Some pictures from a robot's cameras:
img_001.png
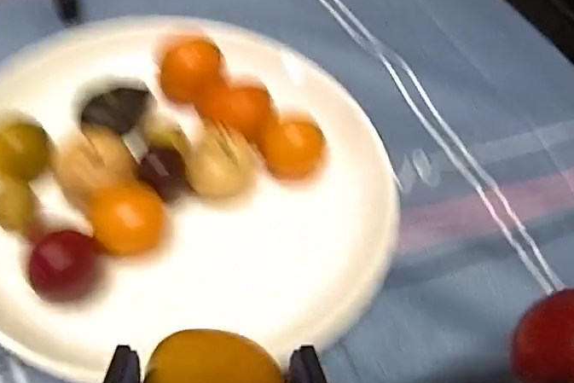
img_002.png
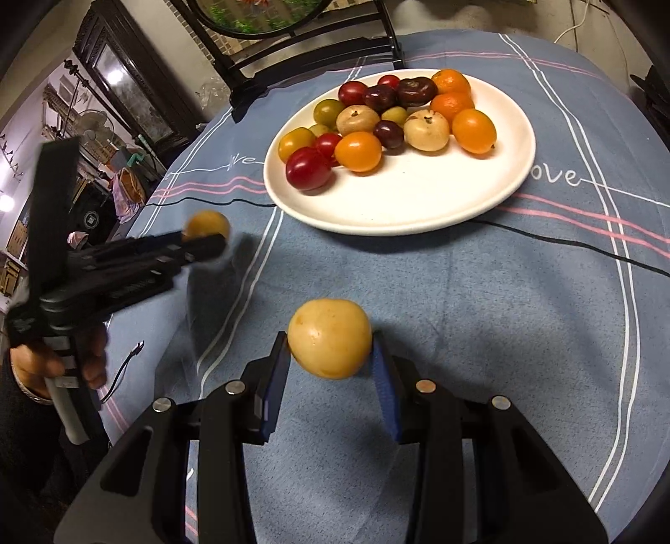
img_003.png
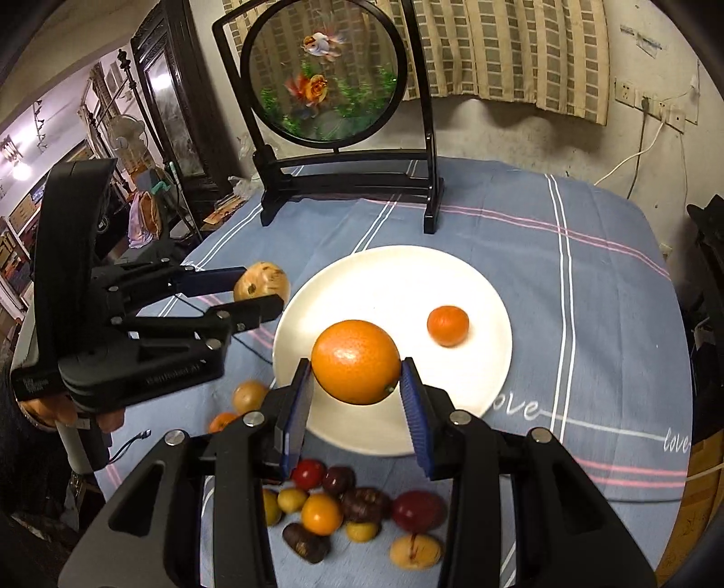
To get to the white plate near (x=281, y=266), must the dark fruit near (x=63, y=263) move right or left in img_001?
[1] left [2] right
[2]
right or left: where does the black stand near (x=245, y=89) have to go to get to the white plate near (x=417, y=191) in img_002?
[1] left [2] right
[2]
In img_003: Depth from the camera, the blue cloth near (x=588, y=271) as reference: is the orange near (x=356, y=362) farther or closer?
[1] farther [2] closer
[2]
